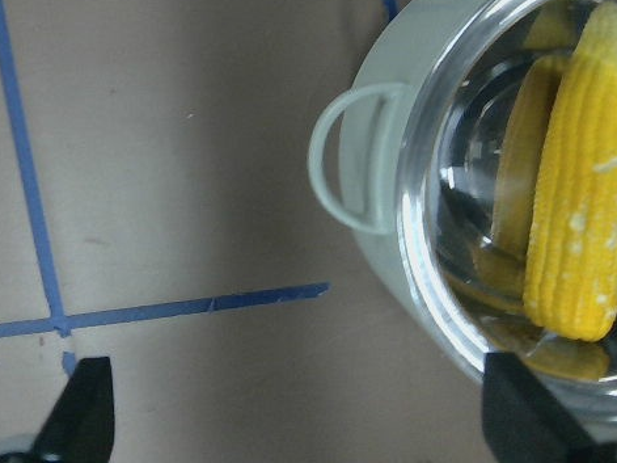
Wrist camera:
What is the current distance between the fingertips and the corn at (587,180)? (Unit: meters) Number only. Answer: 0.241
